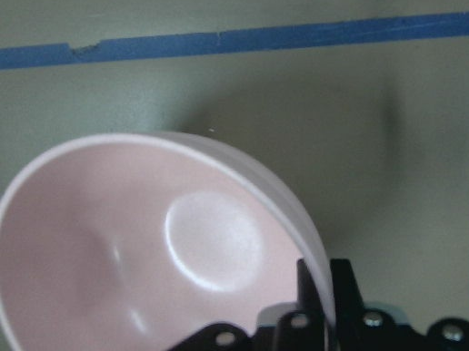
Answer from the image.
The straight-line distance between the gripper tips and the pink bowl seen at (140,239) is 8.9 cm.
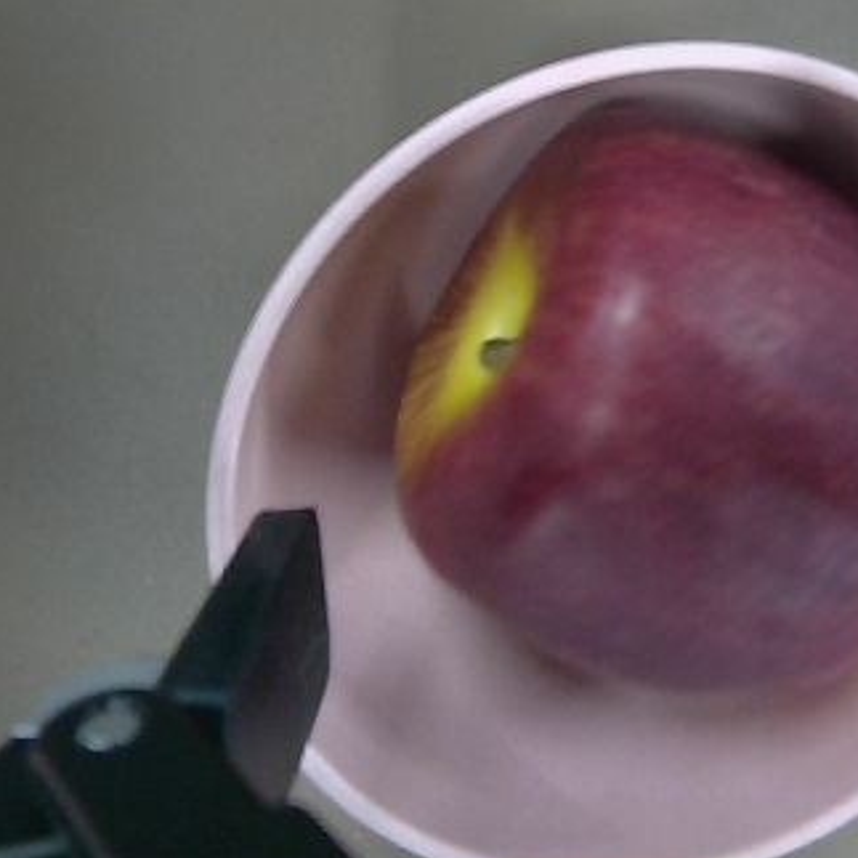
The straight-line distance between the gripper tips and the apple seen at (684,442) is 1.4 cm.
